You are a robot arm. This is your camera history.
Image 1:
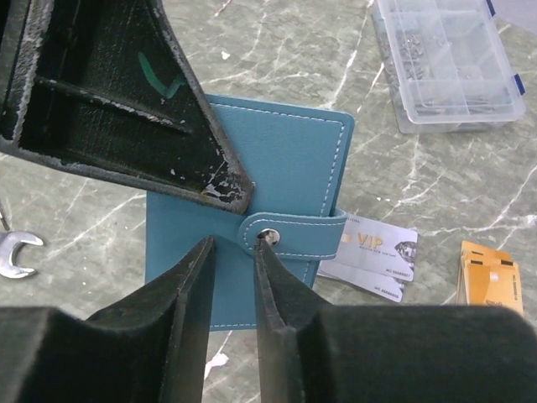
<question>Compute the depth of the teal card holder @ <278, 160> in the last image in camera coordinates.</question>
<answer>around 5.6 inches</answer>
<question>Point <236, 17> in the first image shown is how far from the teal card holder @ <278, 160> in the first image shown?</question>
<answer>around 16.2 inches</answer>
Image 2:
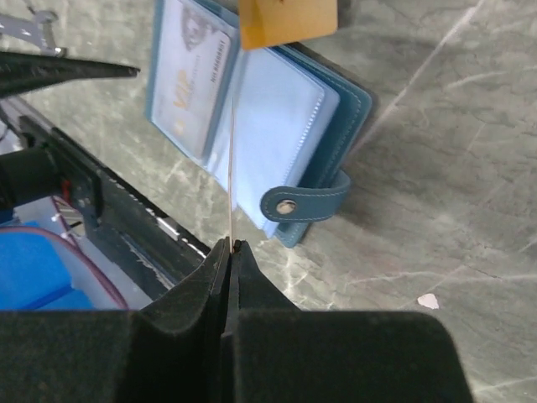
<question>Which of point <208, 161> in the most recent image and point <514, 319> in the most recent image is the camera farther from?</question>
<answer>point <208, 161> in the most recent image</answer>
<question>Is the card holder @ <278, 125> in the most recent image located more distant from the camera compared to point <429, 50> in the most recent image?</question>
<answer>yes</answer>
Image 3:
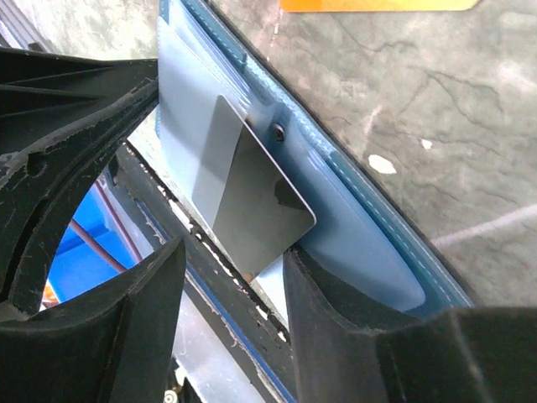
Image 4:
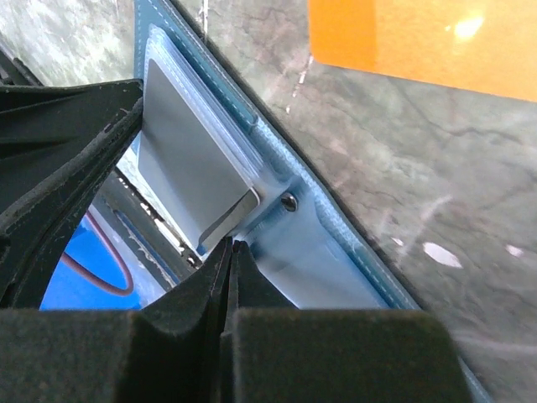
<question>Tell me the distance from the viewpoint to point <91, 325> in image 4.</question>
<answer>around 1.2 inches</answer>
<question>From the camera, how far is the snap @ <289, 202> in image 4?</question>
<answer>around 4.3 inches</answer>
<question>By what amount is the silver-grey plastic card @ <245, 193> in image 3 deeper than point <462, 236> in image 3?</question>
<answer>around 2.1 inches</answer>
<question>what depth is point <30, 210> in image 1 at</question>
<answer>around 14.5 inches</answer>
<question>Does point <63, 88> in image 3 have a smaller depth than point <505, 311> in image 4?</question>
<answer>no</answer>
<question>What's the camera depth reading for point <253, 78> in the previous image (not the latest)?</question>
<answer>around 4.9 inches</answer>
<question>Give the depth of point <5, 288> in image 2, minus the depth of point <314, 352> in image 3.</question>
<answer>17.1 inches</answer>
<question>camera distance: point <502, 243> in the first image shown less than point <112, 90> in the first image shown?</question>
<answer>no</answer>
